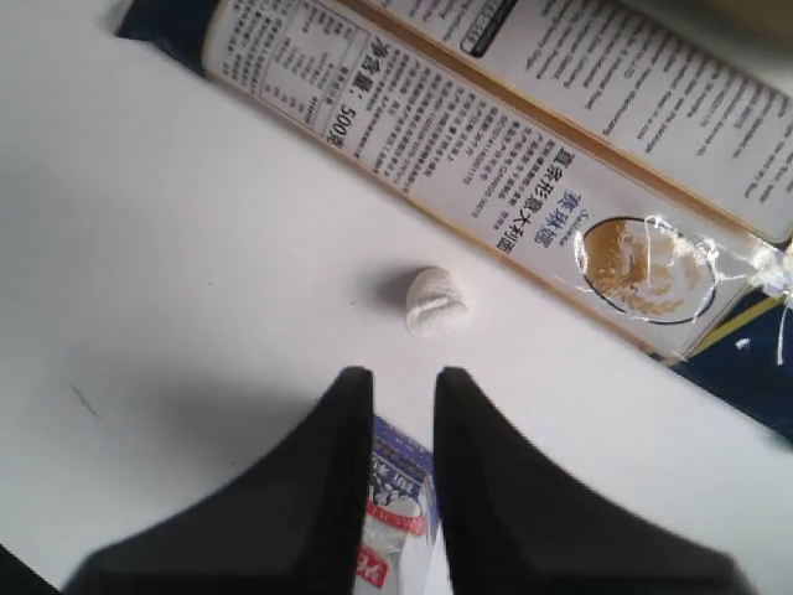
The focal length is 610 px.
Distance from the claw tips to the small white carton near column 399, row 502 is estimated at 8.0 cm.
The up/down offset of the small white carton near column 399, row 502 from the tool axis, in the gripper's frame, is 6.0 cm down.
